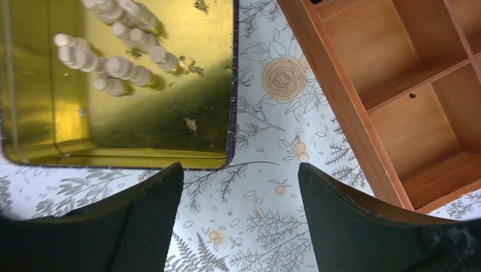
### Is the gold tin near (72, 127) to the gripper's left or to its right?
left

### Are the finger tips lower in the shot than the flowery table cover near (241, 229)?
No

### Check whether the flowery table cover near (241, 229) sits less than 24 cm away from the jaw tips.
Yes

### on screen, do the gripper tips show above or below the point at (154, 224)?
Above

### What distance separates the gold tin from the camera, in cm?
22.6

